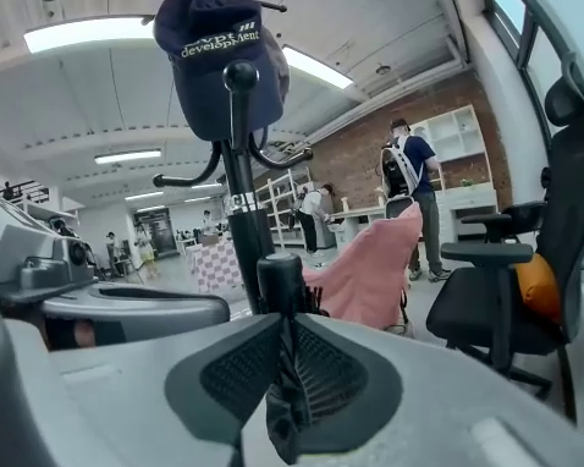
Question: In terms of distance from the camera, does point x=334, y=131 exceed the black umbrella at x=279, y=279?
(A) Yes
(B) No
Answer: A

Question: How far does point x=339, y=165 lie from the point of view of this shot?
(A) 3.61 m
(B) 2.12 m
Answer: A

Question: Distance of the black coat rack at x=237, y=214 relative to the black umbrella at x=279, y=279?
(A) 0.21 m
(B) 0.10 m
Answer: B

